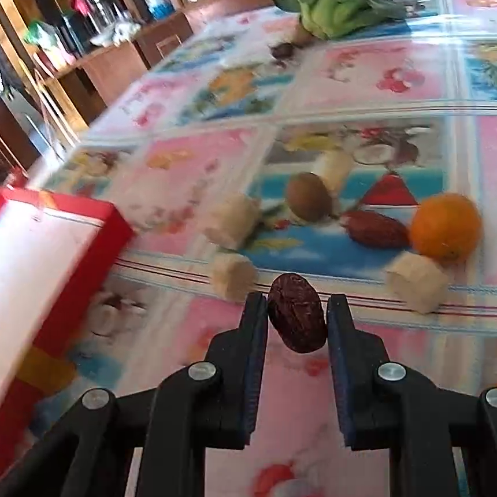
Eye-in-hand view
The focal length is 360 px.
From where the camera sits, is the kiwi closer or farther than the dark red date?
Answer: Farther.
Is the kiwi narrow enough for a 4.8 cm grip?
Answer: Yes.
